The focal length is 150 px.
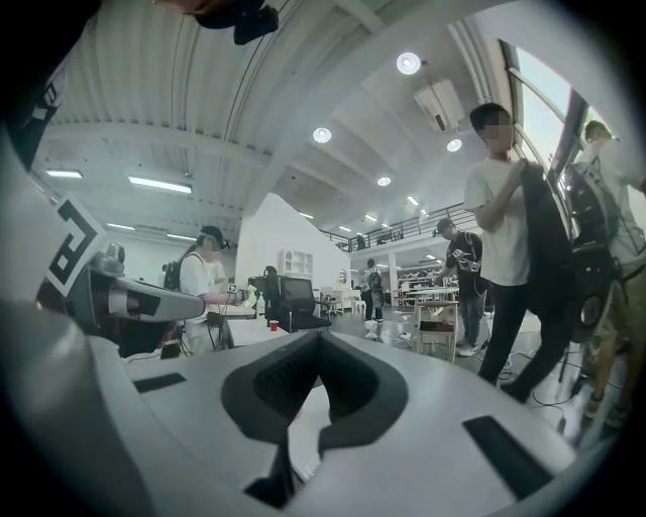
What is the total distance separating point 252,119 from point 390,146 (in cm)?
523.6

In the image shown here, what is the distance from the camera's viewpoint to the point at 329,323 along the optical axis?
5.559 feet

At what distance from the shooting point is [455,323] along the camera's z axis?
3.338 feet

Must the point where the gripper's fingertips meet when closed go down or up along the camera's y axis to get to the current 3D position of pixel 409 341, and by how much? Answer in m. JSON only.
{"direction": "down", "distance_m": 1.199}

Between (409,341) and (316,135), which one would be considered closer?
(409,341)

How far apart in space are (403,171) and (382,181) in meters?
1.558

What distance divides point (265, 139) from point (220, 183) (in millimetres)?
1303

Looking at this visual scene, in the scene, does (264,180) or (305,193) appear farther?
(305,193)

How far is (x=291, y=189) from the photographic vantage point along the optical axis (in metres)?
6.962

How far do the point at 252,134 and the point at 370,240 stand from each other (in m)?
6.385

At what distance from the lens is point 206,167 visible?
1852 mm

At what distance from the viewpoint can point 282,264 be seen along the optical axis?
3.971 m

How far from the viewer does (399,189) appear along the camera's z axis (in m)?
6.472

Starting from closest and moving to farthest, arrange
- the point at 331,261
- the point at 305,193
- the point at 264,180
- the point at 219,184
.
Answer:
the point at 264,180 → the point at 219,184 → the point at 331,261 → the point at 305,193

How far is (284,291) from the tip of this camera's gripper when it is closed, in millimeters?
1974

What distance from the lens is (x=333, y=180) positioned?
653.5cm

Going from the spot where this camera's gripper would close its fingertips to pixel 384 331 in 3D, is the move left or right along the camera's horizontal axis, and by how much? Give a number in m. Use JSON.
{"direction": "right", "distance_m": 1.176}

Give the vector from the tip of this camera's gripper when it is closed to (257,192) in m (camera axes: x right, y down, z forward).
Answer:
(-1.035, -1.089, 2.176)

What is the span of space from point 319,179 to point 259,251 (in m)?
4.540

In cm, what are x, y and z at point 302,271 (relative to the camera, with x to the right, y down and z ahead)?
(-55.4, 43.4, 429.2)

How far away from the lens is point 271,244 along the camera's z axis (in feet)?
12.775

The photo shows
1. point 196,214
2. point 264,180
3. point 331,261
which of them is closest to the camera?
point 264,180

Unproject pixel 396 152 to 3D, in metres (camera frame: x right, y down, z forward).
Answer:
(2.804, -3.885, 4.795)

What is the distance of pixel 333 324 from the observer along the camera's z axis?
331.4 cm

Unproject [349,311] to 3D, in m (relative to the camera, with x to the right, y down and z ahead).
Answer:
(0.965, 1.926, 5.061)

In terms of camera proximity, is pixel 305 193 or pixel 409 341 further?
pixel 305 193

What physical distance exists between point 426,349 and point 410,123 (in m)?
5.813
